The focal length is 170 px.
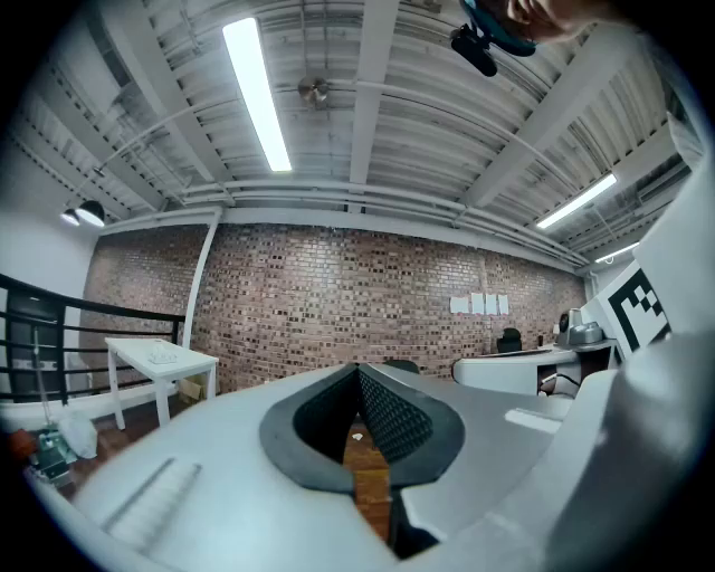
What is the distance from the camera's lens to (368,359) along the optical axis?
1.790 meters

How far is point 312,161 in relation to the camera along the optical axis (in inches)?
70.27

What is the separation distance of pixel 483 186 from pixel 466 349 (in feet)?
6.729

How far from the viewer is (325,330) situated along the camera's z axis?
183.6 centimetres

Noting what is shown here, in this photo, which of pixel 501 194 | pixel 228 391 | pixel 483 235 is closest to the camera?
pixel 228 391

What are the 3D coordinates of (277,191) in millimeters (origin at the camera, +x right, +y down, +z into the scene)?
(-979, -1107, 1792)

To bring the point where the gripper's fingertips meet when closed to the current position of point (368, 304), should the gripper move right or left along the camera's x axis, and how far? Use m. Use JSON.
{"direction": "right", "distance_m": 0.105}

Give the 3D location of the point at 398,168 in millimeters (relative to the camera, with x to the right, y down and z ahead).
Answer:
(492, -1415, 1823)

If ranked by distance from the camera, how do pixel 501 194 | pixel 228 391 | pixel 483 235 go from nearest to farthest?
pixel 228 391 → pixel 501 194 → pixel 483 235

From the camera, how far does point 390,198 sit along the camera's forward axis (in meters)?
2.033

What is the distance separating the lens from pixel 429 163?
5.545 feet

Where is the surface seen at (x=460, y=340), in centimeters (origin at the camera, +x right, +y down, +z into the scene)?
(130.6, 73.7, 190.2)

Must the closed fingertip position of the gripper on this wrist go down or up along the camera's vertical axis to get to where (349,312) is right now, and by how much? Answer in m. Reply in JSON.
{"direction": "down", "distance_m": 0.286}

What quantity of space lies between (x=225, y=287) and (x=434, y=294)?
266.6 cm

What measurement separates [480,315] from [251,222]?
134.91 inches

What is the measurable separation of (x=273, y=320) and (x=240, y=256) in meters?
0.971

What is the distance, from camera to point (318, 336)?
1812 millimetres

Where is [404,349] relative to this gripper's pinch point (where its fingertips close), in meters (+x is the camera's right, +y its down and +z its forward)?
(0.531, 0.718, 1.730)

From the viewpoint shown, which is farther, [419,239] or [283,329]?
[419,239]

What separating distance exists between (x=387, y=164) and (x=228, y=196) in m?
2.053

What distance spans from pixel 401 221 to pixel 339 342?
1.784 metres

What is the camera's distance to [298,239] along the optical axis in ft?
6.797

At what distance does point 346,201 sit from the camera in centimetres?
194.9

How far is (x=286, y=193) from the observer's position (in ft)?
5.920

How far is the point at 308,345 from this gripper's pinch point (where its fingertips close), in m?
1.876

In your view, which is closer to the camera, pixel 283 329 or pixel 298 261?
pixel 283 329
